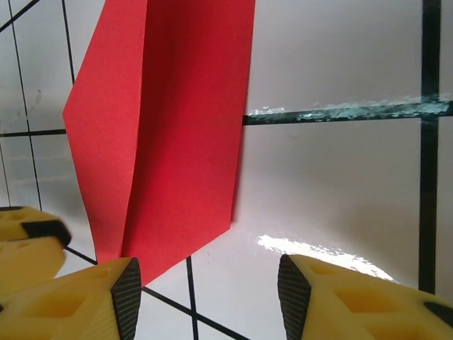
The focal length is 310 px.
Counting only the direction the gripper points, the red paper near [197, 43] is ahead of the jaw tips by 71 mm.
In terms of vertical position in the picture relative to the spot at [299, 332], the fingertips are further up.
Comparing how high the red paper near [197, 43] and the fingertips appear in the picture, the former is higher.
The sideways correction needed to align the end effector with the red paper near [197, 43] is 5 mm left.
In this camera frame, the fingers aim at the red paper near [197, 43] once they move up.
